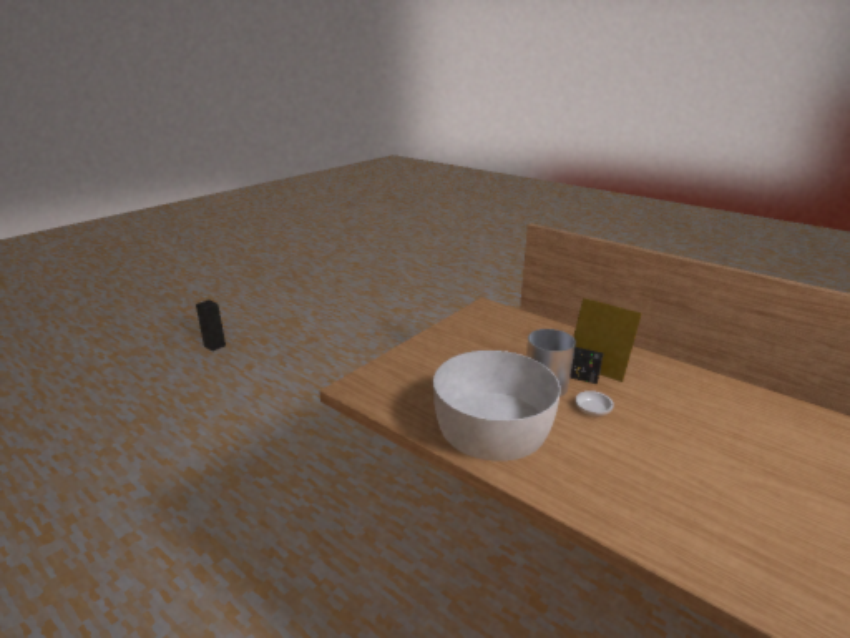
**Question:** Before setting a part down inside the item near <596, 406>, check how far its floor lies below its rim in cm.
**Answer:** 1.4

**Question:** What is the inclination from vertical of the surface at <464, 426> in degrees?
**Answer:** 4

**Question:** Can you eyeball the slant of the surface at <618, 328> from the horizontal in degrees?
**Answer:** 73

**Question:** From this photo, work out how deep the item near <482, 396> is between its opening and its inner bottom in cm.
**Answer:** 8.8

